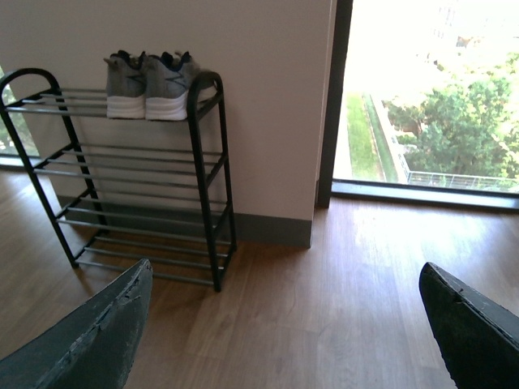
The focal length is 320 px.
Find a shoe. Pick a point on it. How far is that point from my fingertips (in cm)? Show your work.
Where the fingertips would meet: pixel (284, 270), depth ≈ 10.0 cm
Shoe: pixel (126, 79), depth ≈ 64.6 cm
Ahead = object depth - fingertip depth = 64.6 - 10.0 = 54.6 cm
Right of the fingertips ≈ -27.5 cm
Down from the fingertips ≈ -26.3 cm
Total distance = √(ahead² + right² + down²) = √(54.6² + (-27.5)² + (-26.3)²) = 66.6 cm
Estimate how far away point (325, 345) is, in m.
0.800
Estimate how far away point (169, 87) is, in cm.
63.4
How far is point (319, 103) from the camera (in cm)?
79.4
